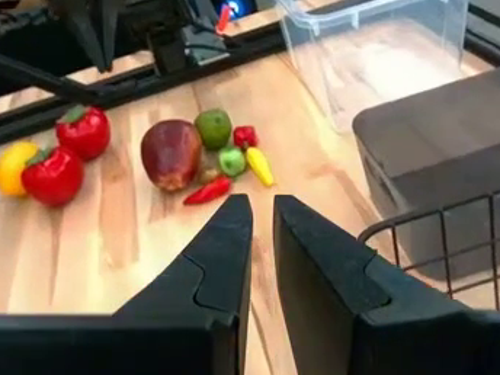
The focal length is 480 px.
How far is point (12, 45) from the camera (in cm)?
169.9
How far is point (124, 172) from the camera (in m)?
0.582
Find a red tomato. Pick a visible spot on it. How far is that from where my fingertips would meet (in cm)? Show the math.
Where the fingertips would meet: at (271, 219), depth: about 10.9 cm
Red tomato: at (85, 132), depth: about 59.1 cm
Forward = object depth - fingertip depth = 59.1 - 10.9 = 48.2 cm
Right of the fingertips: about -18.6 cm
Down from the fingertips: about -2.6 cm
Total distance = sqrt(forward^2 + right^2 + down^2) = sqrt(48.2^2 + (-18.6)^2 + (-2.6)^2) = 51.7 cm
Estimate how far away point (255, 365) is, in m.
0.342
